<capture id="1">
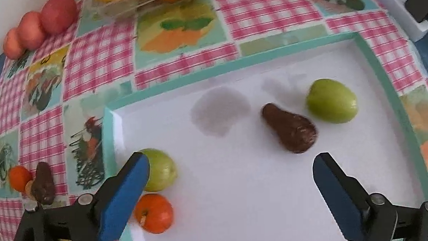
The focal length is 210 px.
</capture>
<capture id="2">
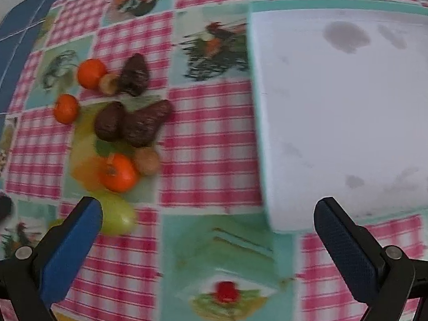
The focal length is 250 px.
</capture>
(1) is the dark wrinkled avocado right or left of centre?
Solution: left
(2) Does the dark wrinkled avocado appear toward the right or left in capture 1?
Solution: right
